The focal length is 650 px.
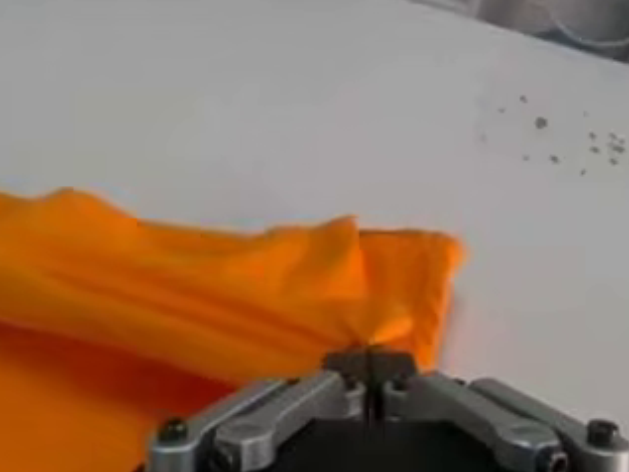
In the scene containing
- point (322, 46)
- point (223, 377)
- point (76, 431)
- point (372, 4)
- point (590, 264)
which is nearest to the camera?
point (76, 431)

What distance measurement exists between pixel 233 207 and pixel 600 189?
0.237m

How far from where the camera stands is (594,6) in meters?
1.730

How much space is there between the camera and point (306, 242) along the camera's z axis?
296 millimetres

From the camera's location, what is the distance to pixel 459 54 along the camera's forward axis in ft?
1.711

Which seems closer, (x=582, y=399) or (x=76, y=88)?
(x=582, y=399)

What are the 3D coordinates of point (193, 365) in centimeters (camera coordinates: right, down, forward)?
(-5.0, 5.3, 27.3)

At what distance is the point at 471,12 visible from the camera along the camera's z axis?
1.489 metres

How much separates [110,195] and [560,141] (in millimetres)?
302

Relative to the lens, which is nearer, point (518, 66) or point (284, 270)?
point (284, 270)

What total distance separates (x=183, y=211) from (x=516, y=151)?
0.227 metres

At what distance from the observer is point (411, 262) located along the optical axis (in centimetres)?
29.8

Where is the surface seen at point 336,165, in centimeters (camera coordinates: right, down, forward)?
(1.3, -4.2, 38.4)

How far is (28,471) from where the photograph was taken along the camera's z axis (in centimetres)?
22.8

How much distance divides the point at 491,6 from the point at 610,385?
5.303 ft

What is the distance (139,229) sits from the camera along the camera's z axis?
302mm

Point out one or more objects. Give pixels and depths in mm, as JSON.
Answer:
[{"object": "shirt", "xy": [28, 334], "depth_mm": 269}]

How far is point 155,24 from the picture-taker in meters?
0.475
